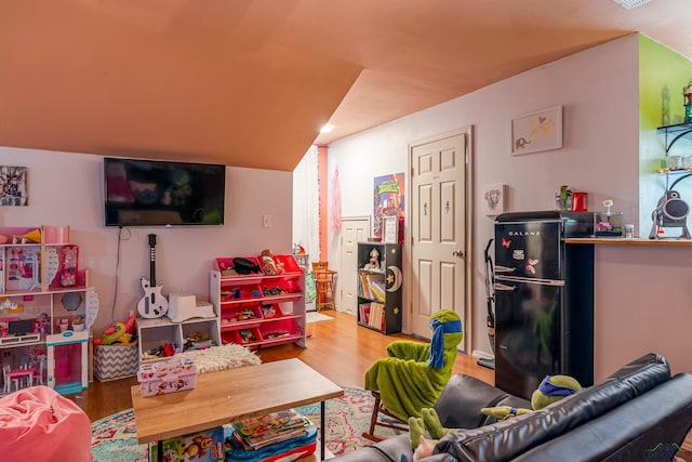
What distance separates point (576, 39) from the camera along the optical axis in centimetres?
276

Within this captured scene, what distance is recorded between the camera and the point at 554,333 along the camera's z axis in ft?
8.80

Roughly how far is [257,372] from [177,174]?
7.03ft

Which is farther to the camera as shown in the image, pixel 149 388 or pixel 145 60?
pixel 145 60

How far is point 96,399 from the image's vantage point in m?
2.85

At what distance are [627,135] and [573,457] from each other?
8.55 ft

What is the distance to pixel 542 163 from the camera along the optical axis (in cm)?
327

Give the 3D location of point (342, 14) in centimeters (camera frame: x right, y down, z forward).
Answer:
(-2, -130, 241)

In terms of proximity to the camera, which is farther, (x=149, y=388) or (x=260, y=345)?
(x=260, y=345)

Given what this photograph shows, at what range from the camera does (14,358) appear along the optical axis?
10.2 feet

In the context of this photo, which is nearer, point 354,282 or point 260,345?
point 260,345

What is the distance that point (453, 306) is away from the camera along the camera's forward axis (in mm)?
4023

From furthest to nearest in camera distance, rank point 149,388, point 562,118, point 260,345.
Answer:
1. point 260,345
2. point 562,118
3. point 149,388

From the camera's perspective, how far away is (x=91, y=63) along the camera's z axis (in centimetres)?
272

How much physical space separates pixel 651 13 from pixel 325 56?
209 cm

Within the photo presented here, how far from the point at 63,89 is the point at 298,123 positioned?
5.95 ft

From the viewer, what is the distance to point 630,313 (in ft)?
8.07

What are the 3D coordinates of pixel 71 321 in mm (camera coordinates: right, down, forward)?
(-2234, 740, 3266)

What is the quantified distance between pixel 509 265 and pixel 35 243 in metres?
3.52

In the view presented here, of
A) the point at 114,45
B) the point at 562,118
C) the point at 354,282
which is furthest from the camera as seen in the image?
the point at 354,282

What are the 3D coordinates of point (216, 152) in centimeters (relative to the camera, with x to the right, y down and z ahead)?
(-123, -75, 382)

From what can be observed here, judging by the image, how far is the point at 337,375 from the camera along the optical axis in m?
3.31

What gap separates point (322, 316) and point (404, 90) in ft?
10.4
